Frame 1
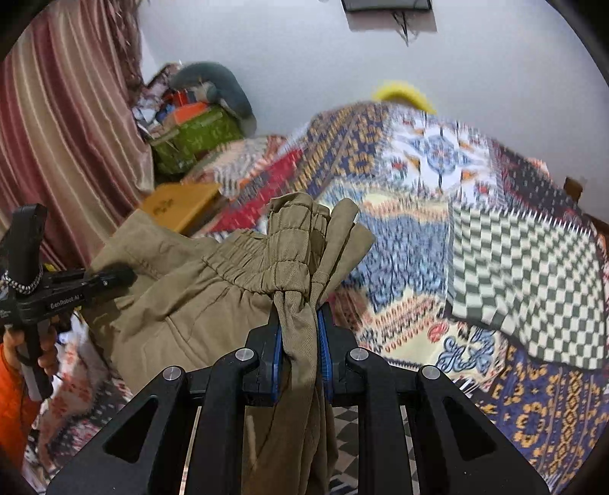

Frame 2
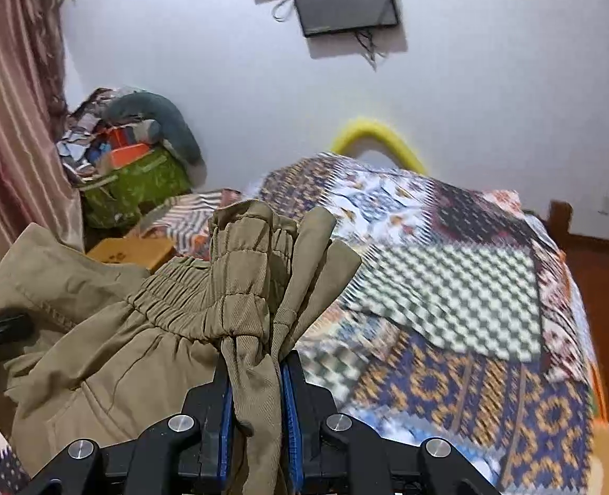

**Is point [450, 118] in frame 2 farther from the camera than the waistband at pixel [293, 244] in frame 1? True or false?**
true

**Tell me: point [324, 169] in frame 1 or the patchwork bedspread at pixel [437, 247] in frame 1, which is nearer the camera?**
the patchwork bedspread at pixel [437, 247] in frame 1

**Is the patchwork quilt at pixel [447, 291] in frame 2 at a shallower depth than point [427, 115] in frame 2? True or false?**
true

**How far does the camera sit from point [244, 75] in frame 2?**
around 1346 millimeters

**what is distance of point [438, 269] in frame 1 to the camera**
around 174 millimeters

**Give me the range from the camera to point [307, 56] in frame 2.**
around 1227 millimeters

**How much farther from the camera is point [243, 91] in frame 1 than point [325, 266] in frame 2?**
1028 millimeters

